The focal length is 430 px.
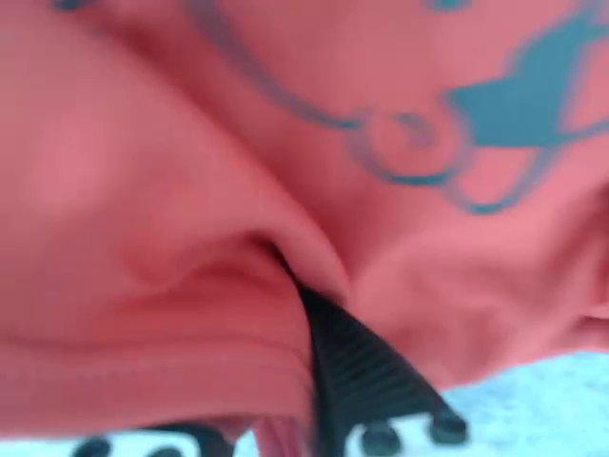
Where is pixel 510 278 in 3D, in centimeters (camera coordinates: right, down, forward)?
(5.9, 1.4, 12.2)

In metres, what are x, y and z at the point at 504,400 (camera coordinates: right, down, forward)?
(0.078, 0.066, 0.167)

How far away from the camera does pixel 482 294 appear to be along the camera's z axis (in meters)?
0.123

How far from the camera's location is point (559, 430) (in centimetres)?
17.9

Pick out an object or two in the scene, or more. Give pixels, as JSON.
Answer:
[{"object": "red shirt", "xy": [171, 191]}]

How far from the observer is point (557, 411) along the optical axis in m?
0.172

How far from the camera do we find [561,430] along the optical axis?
179 mm

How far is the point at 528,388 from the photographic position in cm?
16.5

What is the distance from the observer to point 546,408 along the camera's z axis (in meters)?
0.171

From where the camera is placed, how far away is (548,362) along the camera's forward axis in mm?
157

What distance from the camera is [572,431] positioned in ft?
0.588
